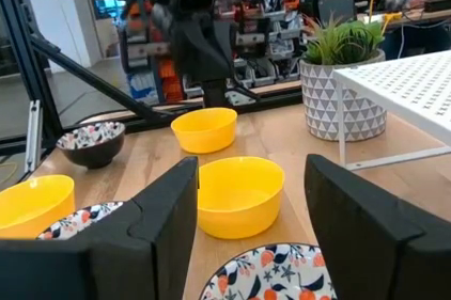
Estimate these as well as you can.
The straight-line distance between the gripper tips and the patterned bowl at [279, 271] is 8 inches.
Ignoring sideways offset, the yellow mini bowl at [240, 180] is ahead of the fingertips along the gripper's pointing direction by 11 inches.
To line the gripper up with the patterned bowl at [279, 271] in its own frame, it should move 1 inch to the right and 6 inches down.
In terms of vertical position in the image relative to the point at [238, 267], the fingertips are further up.
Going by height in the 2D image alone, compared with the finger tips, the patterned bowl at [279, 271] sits lower.
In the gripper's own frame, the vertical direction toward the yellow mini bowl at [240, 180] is down.
